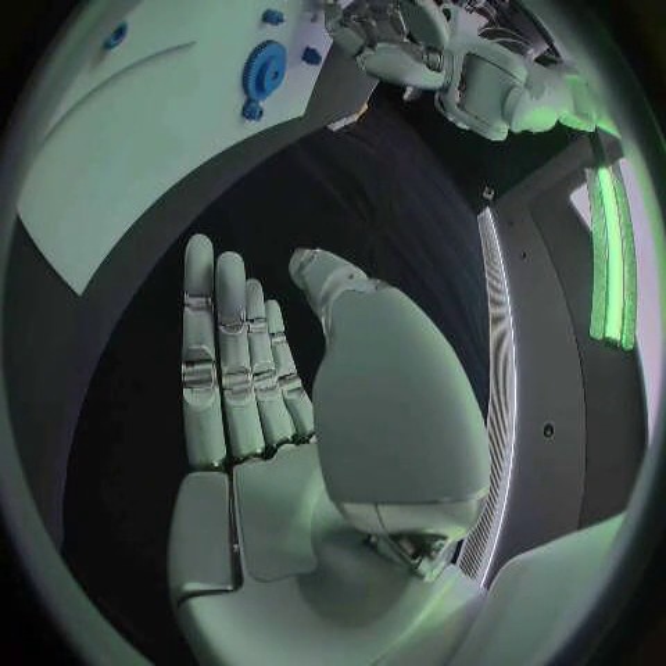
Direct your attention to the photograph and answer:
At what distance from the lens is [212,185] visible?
19.4 cm

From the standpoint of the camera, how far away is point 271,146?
0.844ft

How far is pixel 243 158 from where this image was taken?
21.6 cm

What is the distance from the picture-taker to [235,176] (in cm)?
22.9

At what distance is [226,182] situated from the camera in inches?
8.63

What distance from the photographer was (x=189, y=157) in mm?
125

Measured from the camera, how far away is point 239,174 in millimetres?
233

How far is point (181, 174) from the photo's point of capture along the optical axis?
13.0 cm

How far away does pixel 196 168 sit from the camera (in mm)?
145
